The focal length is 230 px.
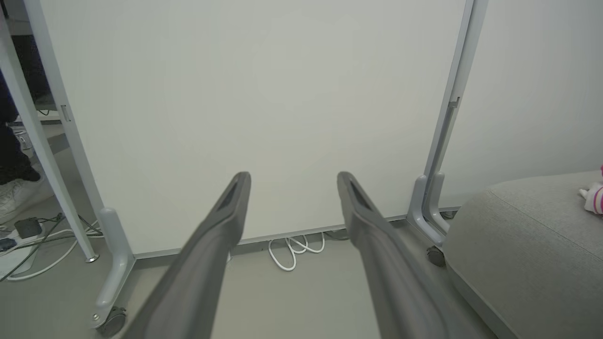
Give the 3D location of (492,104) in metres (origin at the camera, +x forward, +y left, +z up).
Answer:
(0.746, -0.634, 0.193)

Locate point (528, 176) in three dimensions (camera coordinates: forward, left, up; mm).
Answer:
(949, -974, -59)

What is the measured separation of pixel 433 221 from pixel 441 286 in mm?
258

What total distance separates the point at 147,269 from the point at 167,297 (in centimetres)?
84.0

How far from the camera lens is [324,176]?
701mm

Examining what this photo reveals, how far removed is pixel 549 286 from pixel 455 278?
23.5 centimetres

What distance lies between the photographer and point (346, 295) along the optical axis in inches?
25.32

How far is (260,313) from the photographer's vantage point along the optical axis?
1.939ft

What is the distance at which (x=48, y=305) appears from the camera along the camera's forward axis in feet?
1.887

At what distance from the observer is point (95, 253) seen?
751mm

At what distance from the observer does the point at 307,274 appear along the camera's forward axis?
0.708 meters

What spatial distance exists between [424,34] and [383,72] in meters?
0.142

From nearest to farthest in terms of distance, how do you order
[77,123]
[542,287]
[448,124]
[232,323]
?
[542,287], [77,123], [232,323], [448,124]

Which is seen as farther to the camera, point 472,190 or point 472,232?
point 472,190

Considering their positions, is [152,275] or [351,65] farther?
[152,275]

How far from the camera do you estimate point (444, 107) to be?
70.3 centimetres

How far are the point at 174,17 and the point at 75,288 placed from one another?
0.787 m

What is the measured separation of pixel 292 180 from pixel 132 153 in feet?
1.343

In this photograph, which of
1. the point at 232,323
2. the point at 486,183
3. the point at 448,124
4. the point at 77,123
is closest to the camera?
the point at 77,123

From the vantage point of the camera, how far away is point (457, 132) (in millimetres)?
763

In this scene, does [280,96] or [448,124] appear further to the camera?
[448,124]

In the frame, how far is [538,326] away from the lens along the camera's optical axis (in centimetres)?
38.5

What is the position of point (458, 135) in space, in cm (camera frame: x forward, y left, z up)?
(76.8, -53.1, 9.2)
